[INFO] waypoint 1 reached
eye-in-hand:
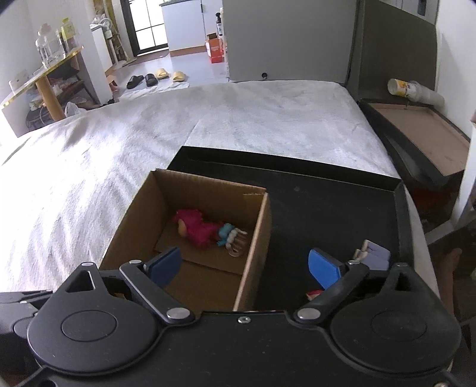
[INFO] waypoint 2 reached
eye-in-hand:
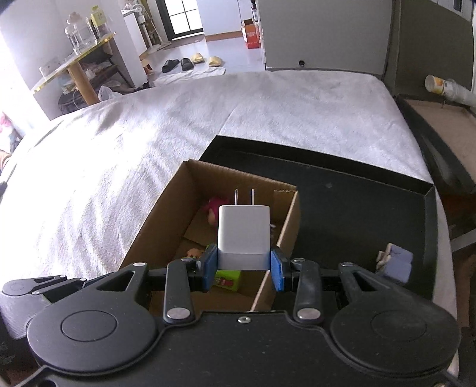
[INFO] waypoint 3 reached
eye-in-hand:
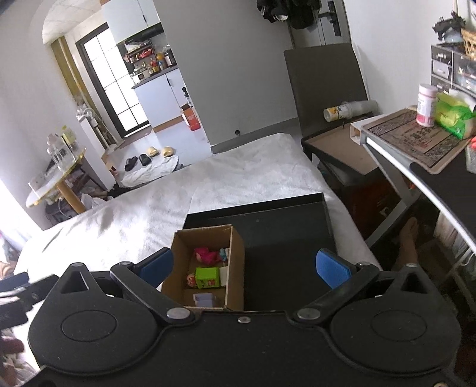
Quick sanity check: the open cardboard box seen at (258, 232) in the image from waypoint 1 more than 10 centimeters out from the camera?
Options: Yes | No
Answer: Yes
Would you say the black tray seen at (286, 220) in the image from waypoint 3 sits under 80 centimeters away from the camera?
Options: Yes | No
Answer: Yes
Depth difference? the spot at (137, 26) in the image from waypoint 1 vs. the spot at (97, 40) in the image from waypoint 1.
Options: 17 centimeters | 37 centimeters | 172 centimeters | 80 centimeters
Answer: 37 centimeters
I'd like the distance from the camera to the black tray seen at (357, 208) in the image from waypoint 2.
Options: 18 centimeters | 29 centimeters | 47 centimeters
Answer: 29 centimeters
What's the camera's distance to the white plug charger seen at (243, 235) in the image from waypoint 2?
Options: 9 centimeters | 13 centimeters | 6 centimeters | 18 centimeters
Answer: 13 centimeters
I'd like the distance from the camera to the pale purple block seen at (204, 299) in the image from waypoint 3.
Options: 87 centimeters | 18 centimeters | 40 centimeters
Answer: 40 centimeters
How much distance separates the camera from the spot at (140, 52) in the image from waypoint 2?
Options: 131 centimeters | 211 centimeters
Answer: 211 centimeters
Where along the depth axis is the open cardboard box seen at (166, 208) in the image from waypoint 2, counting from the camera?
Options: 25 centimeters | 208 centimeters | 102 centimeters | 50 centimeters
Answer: 25 centimeters
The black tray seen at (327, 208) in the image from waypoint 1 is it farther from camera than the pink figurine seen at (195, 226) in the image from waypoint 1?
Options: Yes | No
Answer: Yes
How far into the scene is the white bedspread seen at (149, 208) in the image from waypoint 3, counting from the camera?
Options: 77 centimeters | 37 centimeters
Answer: 77 centimeters
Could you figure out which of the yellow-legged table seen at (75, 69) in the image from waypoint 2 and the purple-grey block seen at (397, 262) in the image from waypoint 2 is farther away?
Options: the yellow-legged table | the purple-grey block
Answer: the yellow-legged table
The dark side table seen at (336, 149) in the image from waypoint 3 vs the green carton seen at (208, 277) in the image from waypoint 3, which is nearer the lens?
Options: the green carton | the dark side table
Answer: the green carton
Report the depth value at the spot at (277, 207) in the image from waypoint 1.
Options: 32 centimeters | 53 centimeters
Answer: 32 centimeters
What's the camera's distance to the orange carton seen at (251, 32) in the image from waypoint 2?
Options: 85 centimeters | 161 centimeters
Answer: 161 centimeters
